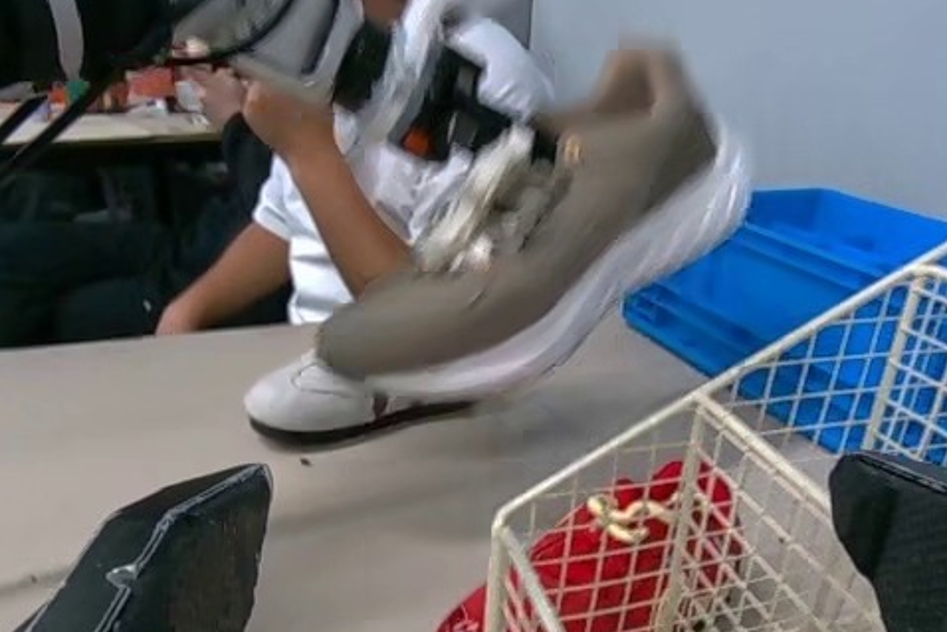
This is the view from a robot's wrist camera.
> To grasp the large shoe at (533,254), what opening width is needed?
Approximately 9.2 centimeters.
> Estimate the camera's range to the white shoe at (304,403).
Approximately 47.6 centimeters.
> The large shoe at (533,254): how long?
Approximately 19.2 centimeters.
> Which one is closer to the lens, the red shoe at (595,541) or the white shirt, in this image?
The red shoe.
